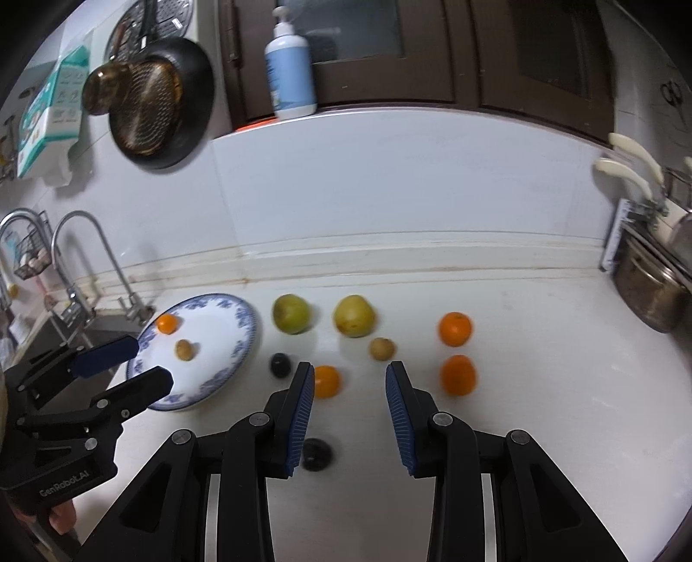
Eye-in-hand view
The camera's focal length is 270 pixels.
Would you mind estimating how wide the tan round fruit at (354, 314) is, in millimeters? 45
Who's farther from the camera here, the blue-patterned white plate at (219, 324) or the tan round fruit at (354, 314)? blue-patterned white plate
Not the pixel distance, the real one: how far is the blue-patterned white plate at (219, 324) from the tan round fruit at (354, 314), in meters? 0.198
